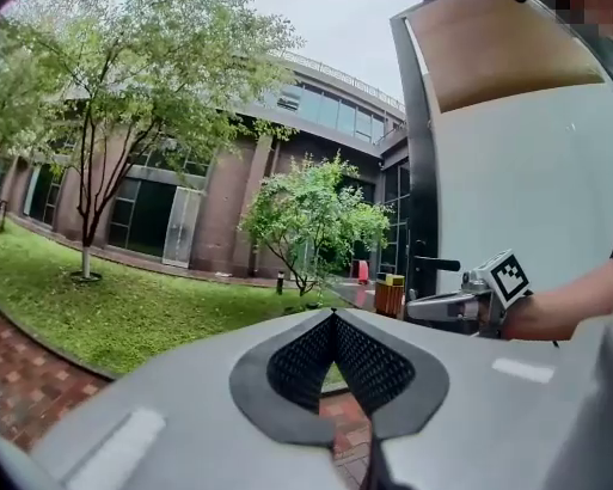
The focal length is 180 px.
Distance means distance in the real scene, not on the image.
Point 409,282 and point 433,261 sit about 0.10 m from each other.
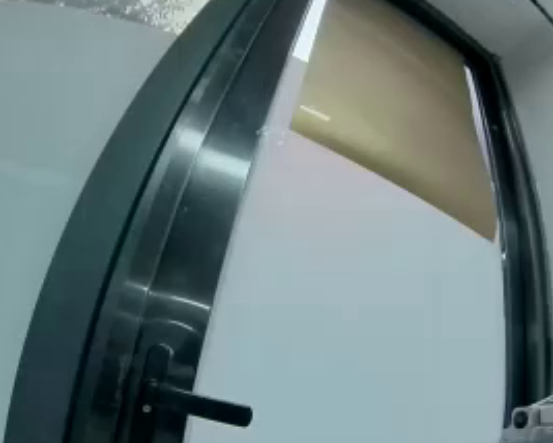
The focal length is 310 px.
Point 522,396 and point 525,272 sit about 0.32 m from each other.
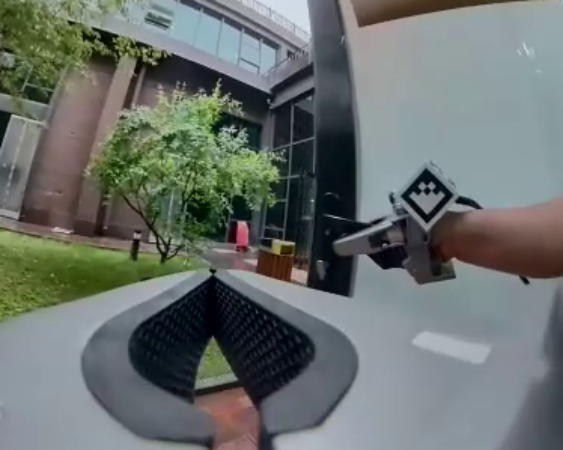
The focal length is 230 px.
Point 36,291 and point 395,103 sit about 2.95 m from each other.
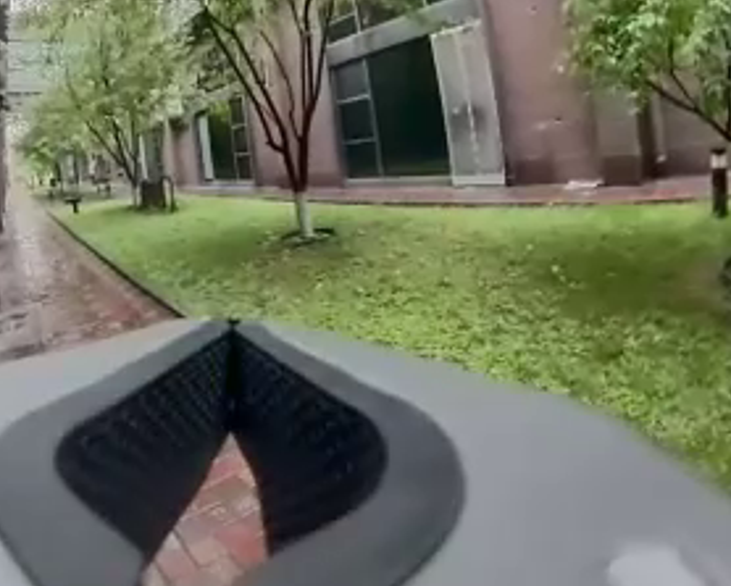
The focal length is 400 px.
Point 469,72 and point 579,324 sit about 5.26 m from each other.
